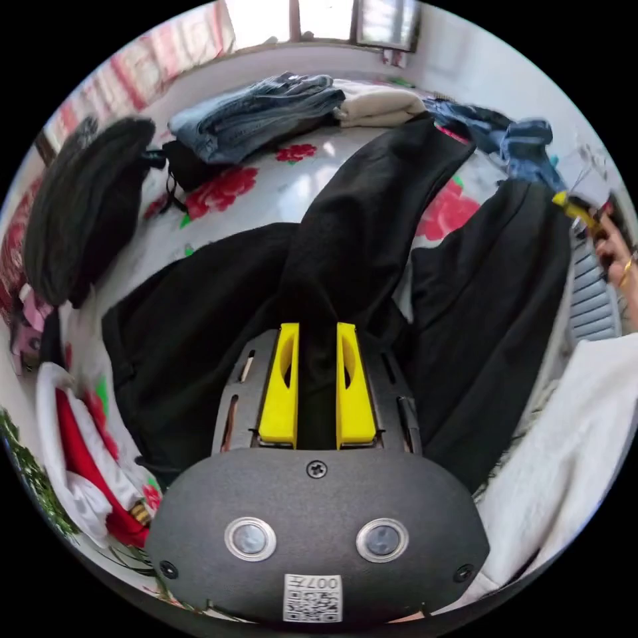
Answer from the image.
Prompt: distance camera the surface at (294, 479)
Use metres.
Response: 0.042 metres

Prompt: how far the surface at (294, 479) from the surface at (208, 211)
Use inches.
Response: 15.2 inches

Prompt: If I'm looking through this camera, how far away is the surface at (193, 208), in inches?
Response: 10.5 inches

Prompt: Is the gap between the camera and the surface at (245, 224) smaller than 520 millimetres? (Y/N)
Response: Y

